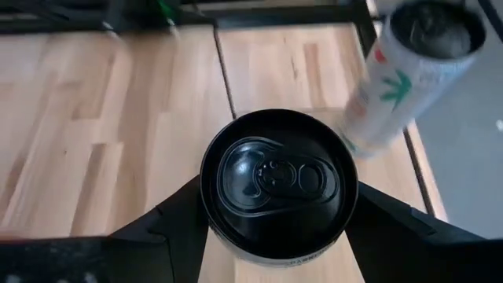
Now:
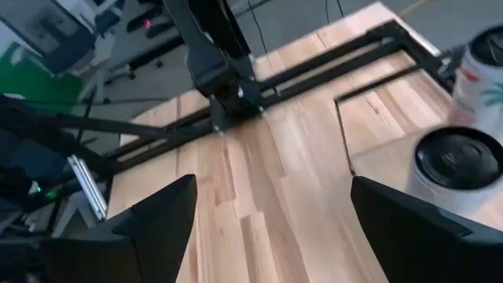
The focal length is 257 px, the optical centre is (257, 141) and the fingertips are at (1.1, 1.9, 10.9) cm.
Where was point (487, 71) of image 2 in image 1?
[396, 52]
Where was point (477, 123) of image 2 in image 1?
[365, 119]
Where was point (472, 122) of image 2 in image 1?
[362, 115]
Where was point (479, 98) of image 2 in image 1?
[378, 86]
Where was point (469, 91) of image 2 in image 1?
[372, 74]
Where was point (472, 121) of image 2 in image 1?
[362, 113]
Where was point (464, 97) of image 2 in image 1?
[366, 80]
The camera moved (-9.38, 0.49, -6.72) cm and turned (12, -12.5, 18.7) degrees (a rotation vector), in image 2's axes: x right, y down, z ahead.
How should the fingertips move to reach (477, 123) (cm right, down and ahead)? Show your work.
In image 1: (365, 119)
Lens distortion: small
With the camera's turn undone = (365, 119) rotated by (-12, 12.5, -18.7) degrees = (430, 126)
Shift in x = 430 − 477 = -47 px
Pixels from centre = 430 − 257 = 173 px
Depth = (focal length × move right − pixels from centre × move ahead) ÷ shift = (257 × (-9.38) − 173 × (-6.72)) ÷ (-47) = (-2410.66 − (-1162.56)) ÷ (-47) = -1248.1 ÷ (-47) = 26.6 cm
Right of the camera ≈ 23.2 cm
Down from the camera ≈ -1.8 cm
Offset = (right, down, depth) − fingertips = (23.2, -1.8, 26.6) − (1.1, 1.9, 10.9) = (22.1, -3.7, 15.7) cm
Is that point where the fingertips would close? no
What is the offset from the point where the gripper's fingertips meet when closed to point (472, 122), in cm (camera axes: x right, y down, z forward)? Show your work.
In image 1: (362, 115)
Lens distortion: small
With the camera's turn undone = (362, 115) rotated by (-12, 12.5, -18.7) degrees = (425, 123)
Shift in x = 425 − 472 = -47 px
Pixels from centre = 425 − 257 = 168 px
Depth = (focal length × move right − pixels from centre × move ahead) ÷ shift = (257 × (-9.38) − 168 × (-6.72)) ÷ (-47) = (-2410.66 − (-1128.96)) ÷ (-47) = -1281.7 ÷ (-47) = 27.3 cm
Right of the camera ≈ 23.3 cm
Down from the camera ≈ -2.0 cm
Offset = (right, down, depth) − fingertips = (23.3, -2.0, 27.3) − (1.1, 1.9, 10.9) = (22.2, -3.9, 16.4) cm
Is that point where the fingertips would close? no
